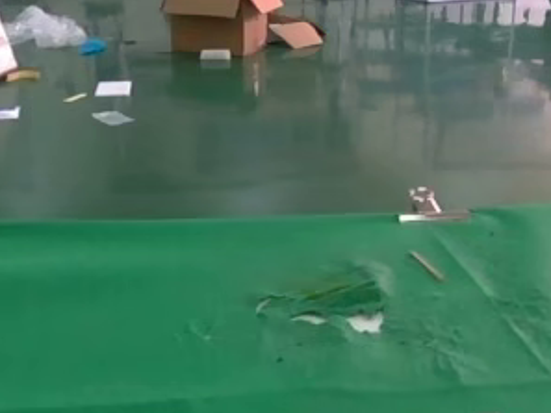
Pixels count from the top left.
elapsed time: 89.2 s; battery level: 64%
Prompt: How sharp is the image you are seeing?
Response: The image is rather soft and blurry, with little fine detail.

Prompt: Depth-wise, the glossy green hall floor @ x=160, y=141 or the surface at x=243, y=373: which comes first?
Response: surface at x=243, y=373

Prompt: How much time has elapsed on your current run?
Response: 89.2 s

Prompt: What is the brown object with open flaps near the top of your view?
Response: It is an open cardboard box.

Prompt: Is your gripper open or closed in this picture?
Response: Can't tell; no gripper is visible.

